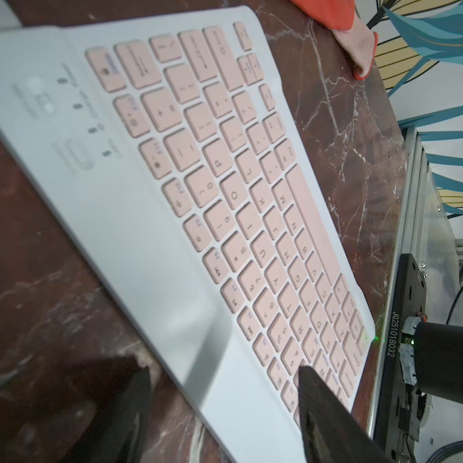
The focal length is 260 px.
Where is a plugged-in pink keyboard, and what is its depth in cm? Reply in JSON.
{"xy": [217, 151], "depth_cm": 12.7}
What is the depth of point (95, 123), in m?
0.091
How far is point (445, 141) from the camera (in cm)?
40.8
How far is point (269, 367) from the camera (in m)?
0.140
